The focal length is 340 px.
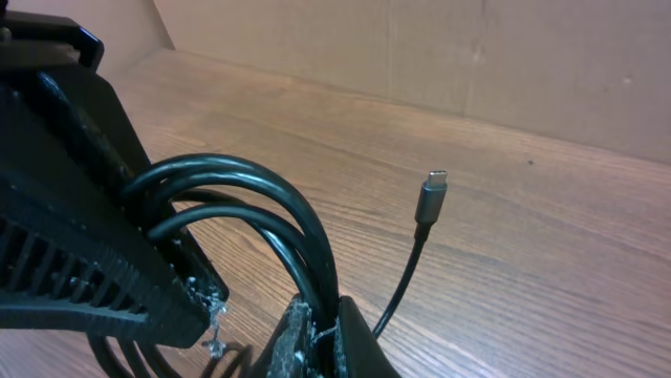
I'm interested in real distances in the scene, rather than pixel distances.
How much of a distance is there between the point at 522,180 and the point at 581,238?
10.8cm

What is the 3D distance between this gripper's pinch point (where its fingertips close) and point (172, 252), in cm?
4.7

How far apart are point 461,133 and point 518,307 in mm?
298

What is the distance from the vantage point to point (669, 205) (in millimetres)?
430

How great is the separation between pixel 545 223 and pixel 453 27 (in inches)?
12.30

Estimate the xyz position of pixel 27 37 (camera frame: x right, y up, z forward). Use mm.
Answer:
(-91, 45, 101)

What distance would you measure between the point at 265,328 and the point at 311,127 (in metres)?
0.368

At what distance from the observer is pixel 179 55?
0.941 m

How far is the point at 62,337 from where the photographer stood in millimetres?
418

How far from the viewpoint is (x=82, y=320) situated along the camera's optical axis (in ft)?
0.294

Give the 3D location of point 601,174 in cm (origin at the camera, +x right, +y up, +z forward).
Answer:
(38.0, 1.7, 47.6)

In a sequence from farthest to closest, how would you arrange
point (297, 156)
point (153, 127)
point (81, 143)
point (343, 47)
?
point (153, 127) → point (343, 47) → point (297, 156) → point (81, 143)

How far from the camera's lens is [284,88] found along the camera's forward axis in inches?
29.23

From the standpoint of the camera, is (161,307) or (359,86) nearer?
(161,307)

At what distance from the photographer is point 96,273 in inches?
3.45

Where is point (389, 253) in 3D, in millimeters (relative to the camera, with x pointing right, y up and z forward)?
(73, -85, 437)

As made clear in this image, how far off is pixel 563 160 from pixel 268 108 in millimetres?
528

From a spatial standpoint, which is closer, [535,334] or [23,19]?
[23,19]

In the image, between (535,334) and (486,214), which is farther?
(486,214)

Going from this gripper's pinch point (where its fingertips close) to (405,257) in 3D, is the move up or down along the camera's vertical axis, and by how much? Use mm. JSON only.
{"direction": "down", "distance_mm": 54}

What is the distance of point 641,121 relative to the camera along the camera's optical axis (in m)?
0.458

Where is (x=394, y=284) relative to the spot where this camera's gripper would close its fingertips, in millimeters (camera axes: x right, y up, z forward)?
(75, -81, 313)

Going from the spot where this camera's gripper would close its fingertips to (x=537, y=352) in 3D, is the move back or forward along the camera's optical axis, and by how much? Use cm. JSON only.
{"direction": "forward", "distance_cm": 24.5}

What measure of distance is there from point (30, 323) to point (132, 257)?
1.39 inches

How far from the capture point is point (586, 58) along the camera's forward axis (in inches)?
17.55

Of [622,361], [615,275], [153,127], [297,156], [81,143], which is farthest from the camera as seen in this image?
[153,127]

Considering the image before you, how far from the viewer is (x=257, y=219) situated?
89 millimetres
